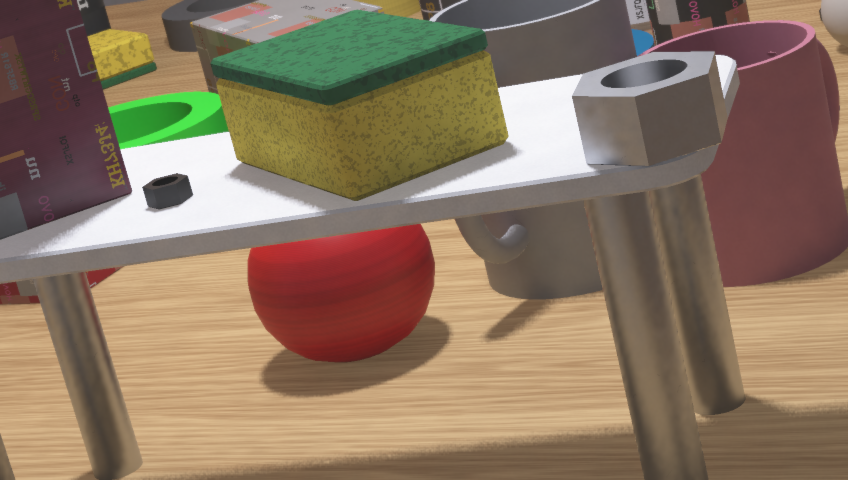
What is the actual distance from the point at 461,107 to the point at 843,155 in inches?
13.78

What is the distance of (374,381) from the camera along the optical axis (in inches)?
30.63

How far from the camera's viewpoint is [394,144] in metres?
0.590

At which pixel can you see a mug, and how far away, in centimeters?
[774, 153], 76.4 centimeters

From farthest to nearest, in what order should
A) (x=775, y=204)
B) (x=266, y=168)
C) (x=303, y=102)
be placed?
1. (x=775, y=204)
2. (x=266, y=168)
3. (x=303, y=102)

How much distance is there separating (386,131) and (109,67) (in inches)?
33.38

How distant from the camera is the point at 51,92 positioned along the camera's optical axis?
63.9cm

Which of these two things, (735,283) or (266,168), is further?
(735,283)

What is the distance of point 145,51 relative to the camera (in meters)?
1.419

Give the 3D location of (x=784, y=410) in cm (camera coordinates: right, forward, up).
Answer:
(11.9, 66.9, -5.6)

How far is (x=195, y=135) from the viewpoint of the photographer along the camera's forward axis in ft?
3.392

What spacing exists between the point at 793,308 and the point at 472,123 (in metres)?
0.201

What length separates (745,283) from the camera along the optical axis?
78.1cm

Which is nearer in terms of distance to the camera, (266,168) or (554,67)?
(266,168)

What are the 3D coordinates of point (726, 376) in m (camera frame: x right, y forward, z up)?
(0.101, 0.675, -0.045)

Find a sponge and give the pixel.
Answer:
(361, 101)

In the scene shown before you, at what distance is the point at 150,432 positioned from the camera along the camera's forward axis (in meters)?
0.782

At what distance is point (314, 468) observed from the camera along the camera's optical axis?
71.4 centimetres

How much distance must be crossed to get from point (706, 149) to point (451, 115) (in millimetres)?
78
